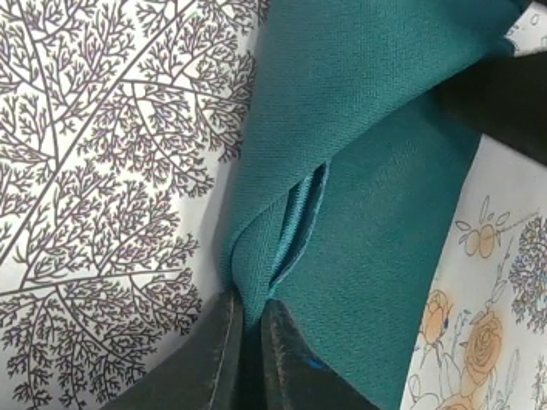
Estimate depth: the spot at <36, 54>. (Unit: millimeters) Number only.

115

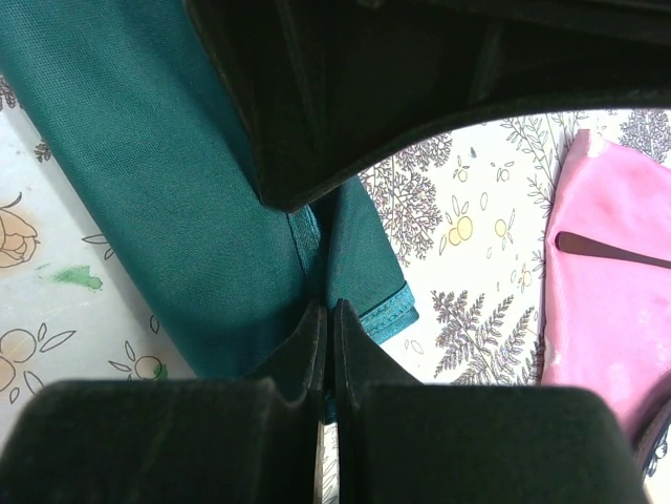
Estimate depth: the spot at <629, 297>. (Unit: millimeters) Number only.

255

